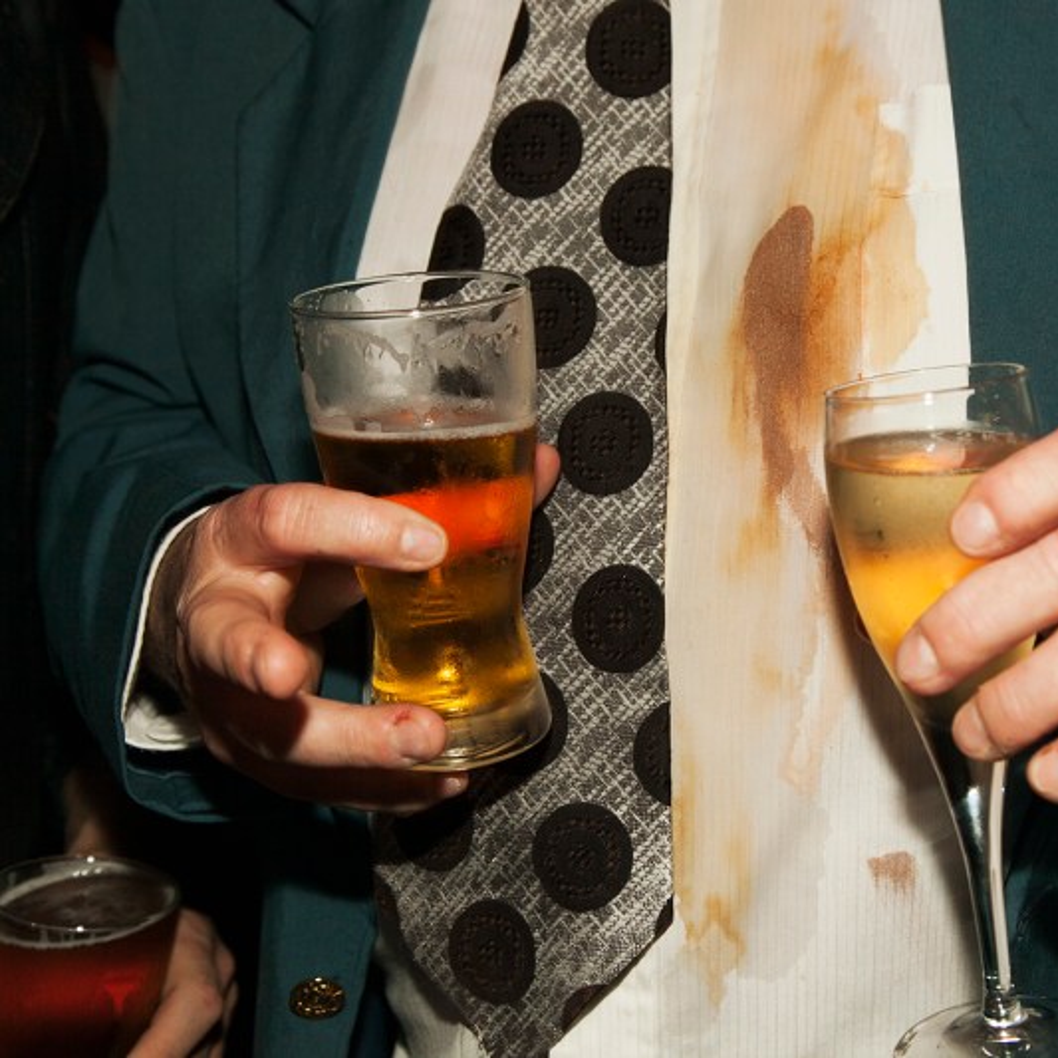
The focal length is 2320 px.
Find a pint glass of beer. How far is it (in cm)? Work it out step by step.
Pixel: (451, 467)
Endpoints: (403, 276), (487, 761)
Size in pixels = √((487 − 403)² + (761 − 276)²) = 492 px
Actual size ≈ 13.3 cm
Distance = focal length × actual size ÷ size in pixels = 2320 × 13.3 ÷ 492 = 62.7 cm
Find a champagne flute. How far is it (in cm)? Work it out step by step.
Pixel: (890, 590)
Endpoints: (902, 376), (1009, 1055)
Size in pixels = √((1009 − 902)² + (1055 − 376)²) = 687 px
Actual size ≈ 17.5 cm
Distance = focal length × actual size ÷ size in pixels = 2320 × 17.5 ÷ 687 = 59.1 cm
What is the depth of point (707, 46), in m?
0.740
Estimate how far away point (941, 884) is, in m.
0.714
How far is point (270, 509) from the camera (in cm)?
61.4
